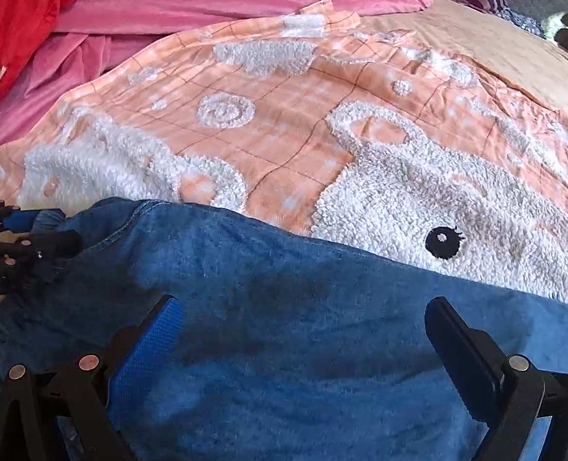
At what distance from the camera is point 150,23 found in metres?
0.347

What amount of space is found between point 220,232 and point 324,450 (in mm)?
124

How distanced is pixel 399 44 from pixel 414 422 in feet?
1.590

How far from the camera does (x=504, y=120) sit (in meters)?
0.249

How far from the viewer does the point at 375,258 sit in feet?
0.530

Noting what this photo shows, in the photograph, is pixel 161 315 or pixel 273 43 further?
pixel 273 43

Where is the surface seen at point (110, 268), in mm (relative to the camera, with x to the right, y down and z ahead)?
(-99, 23, 148)

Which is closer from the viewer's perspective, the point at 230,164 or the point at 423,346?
the point at 423,346

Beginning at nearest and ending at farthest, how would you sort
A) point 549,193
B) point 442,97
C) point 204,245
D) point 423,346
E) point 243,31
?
1. point 423,346
2. point 204,245
3. point 549,193
4. point 442,97
5. point 243,31

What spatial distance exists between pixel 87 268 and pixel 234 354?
102 mm

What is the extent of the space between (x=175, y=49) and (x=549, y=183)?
0.517 meters

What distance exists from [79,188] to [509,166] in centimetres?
40.0

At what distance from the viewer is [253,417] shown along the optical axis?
0.120 meters

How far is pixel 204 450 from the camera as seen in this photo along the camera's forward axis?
0.108 m

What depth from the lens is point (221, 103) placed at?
0.293 m

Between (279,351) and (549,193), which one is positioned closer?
(279,351)

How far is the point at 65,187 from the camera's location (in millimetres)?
217

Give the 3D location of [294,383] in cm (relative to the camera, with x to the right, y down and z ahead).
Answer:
(0.4, 7.2, 12.8)

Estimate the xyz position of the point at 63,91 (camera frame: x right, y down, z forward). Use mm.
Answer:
(-311, -186, 296)

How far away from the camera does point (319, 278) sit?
153 mm

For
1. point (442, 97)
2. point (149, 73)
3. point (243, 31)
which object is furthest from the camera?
point (243, 31)

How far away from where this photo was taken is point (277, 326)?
14.1cm
